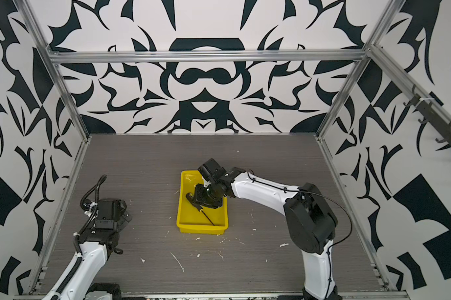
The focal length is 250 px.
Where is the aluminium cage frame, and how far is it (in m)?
(440, 113), 0.659 m
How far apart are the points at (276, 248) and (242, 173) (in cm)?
36.7
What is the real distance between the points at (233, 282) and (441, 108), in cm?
77.3
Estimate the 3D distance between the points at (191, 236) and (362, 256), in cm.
60.7
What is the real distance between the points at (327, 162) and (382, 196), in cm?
32.4
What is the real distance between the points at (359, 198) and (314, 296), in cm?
54.1
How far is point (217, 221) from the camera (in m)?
0.937
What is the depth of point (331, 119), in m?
1.174
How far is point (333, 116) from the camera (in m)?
1.166
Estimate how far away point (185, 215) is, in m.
0.943
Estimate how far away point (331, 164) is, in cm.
118.1
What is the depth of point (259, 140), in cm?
123.7
